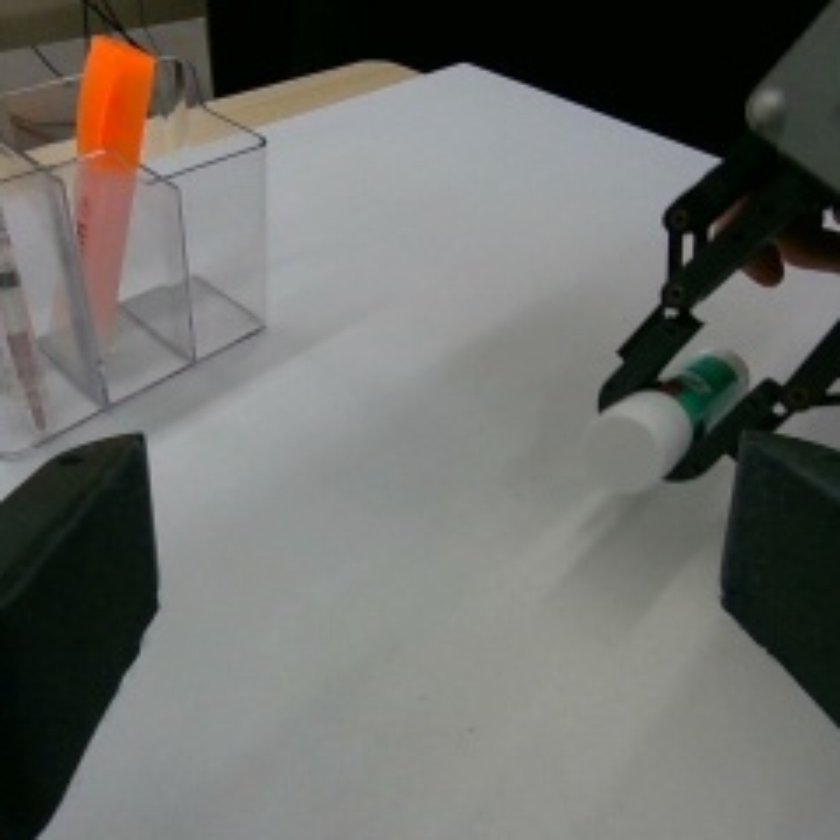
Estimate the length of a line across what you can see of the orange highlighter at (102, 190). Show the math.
Real size ≈ 1.8 cm
Endpoints: (75, 186), (130, 194)
Size in pixels = √((130 - 75)² + (194 - 186)²) = 56 px
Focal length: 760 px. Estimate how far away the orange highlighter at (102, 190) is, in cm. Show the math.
Depth = focal length · real size / size in pixels = 760 · 1.8 / 56 = 24.4 cm
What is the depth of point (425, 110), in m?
0.561
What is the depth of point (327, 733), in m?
0.210
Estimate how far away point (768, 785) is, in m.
0.209
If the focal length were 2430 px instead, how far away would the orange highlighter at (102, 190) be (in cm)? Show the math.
Depth = focal length · real size / size in pixels = 2430 · 1.8 / 56 = 78.1 cm
